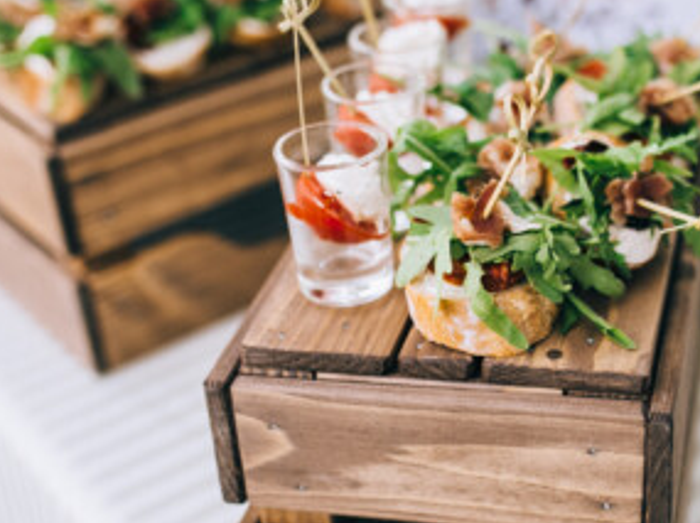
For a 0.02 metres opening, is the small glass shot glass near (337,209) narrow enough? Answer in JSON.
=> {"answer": false}
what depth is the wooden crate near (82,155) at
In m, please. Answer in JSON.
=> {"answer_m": 0.772}
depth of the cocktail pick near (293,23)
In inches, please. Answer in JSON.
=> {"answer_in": 23.9}
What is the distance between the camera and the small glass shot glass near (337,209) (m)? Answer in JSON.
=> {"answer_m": 0.630}
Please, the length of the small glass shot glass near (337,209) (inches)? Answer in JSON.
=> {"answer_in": 2.6}
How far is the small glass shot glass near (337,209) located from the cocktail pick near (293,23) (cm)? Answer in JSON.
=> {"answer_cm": 6.8}
